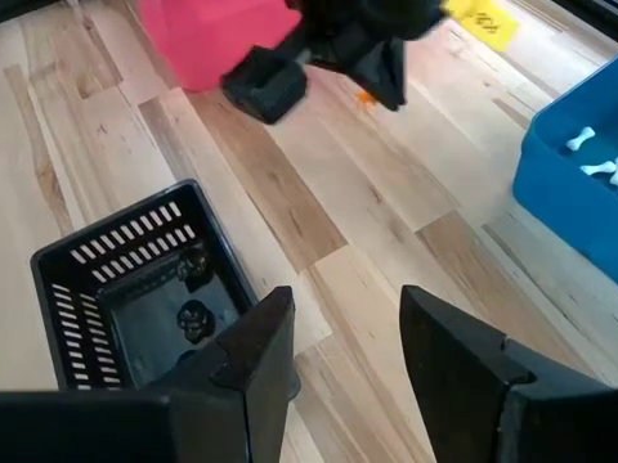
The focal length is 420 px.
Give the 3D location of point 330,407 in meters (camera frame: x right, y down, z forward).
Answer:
(0.013, 0.106, 0.252)

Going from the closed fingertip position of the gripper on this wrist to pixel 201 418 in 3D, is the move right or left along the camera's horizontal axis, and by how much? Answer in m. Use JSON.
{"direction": "left", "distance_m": 0.023}

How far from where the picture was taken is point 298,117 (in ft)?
1.21

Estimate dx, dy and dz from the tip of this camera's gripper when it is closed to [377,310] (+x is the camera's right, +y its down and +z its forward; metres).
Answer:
(0.034, 0.034, 0.169)

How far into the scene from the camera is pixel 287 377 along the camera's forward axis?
3.57 inches

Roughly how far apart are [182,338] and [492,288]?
0.21 m

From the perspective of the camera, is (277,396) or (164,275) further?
(164,275)

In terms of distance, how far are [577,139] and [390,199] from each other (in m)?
0.15

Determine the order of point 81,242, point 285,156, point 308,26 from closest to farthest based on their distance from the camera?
point 308,26, point 81,242, point 285,156

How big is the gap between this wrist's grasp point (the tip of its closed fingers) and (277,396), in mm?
37

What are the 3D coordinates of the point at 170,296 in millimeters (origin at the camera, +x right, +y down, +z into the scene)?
(-98, 46, 295)

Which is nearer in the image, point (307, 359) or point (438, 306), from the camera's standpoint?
point (438, 306)

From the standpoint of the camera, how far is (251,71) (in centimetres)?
23.3

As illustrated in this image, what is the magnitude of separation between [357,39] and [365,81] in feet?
0.13

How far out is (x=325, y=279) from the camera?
0.959 ft

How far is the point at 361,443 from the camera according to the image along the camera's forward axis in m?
0.24

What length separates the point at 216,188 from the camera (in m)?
0.34

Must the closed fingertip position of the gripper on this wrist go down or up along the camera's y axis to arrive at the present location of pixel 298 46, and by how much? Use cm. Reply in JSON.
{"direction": "up", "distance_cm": 12.7}

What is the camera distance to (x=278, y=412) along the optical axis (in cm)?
8.2

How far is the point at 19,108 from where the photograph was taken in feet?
1.33

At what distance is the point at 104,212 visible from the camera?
336 millimetres

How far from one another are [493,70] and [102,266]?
364mm

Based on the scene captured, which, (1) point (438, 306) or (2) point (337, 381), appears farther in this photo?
(2) point (337, 381)

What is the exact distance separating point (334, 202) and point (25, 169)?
274 millimetres

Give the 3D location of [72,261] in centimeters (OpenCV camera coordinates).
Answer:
(-15.3, 2.0, 27.0)

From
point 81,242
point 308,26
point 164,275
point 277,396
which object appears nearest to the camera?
point 277,396

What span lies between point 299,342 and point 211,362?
8.42 inches
